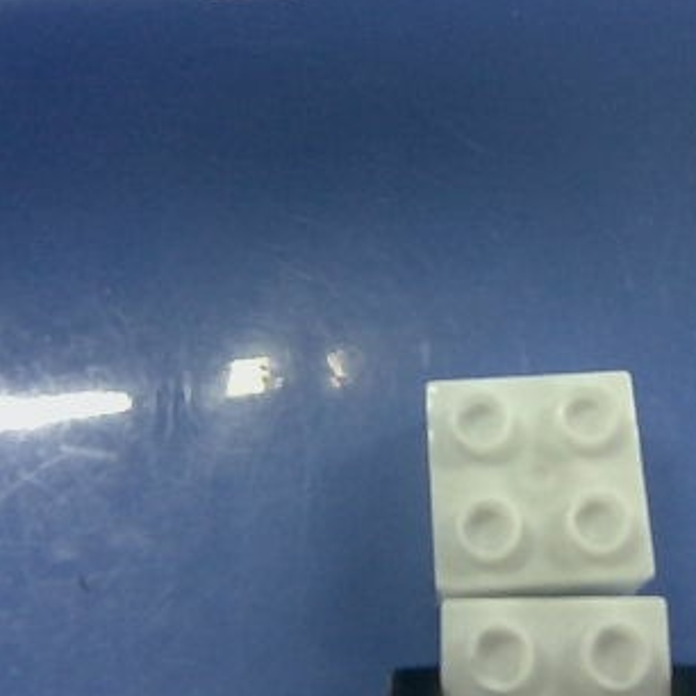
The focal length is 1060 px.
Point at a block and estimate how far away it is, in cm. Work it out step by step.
Position in the image: (540, 499)
Edge pixels: (534, 376), (545, 591)
Apparent size = √((545 − 534)² + (591 − 376)²) = 215 px
Actual size ≈ 3.2 cm
Distance = focal length × actual size ÷ apparent size = 1060 × 3.2 ÷ 215 = 15.8 cm
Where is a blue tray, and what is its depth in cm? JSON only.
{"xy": [180, 135], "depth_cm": 19.8}
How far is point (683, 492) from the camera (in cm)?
17.7
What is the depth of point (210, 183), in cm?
19.4
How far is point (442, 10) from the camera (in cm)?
21.0
